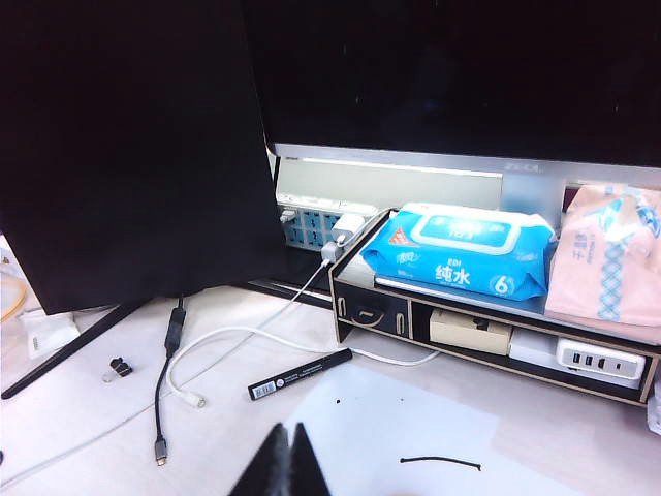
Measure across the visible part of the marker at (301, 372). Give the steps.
Physical span ≈ 13.9 cm
Opposite edges: (249, 394), (351, 353)
Apparent span = sqrt((351 - 249)^2 + (394 - 353)^2) = 110 px
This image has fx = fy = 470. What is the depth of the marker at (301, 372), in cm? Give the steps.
Depth = focal length * physical span / apparent span = 470 * 13.9 / 110 = 59.4 cm
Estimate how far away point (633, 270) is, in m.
0.44
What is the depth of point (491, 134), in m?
0.48
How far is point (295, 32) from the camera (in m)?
0.52
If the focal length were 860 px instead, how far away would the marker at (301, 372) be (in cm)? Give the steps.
Depth = focal length * physical span / apparent span = 860 * 13.9 / 110 = 108.7 cm
